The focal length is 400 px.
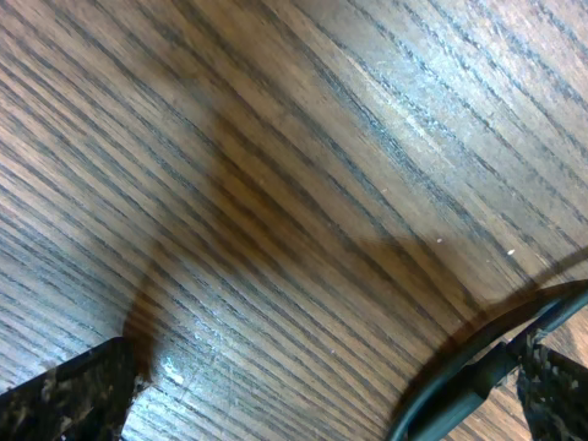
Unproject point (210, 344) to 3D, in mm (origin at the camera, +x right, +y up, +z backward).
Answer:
(-21, -31, -100)

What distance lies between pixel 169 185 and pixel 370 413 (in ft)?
0.261

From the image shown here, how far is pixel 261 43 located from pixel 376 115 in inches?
1.10

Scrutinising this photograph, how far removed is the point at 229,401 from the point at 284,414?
0.015 metres

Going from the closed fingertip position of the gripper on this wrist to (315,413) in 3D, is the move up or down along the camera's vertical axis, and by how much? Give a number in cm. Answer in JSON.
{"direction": "down", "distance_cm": 1.8}

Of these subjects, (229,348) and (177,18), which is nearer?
(177,18)

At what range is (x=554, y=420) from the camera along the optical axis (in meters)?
0.077

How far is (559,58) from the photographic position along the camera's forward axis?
0.082 meters

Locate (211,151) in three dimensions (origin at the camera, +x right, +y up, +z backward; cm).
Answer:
(-1.7, 1.5, -8.7)

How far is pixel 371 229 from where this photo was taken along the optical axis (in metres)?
0.093

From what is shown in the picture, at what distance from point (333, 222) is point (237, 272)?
0.026 metres

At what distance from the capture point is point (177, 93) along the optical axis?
84mm

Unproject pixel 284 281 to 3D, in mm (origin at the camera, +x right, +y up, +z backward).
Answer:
(-2, -15, -96)

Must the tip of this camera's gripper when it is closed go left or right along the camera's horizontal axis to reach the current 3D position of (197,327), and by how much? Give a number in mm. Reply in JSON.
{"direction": "left", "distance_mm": 31}

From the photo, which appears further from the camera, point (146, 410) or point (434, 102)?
point (146, 410)

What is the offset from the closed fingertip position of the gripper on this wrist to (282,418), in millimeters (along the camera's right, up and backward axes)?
(-11, -19, -13)

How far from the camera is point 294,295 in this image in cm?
9.7

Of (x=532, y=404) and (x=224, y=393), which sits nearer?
(x=532, y=404)

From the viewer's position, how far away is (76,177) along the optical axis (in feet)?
0.289

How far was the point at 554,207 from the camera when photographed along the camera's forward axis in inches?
3.62

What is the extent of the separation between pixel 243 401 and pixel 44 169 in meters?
0.072

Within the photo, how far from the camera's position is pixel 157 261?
0.308 feet

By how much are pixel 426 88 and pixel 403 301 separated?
51 mm

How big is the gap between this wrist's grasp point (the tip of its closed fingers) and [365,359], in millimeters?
14

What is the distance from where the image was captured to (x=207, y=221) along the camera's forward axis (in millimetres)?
91
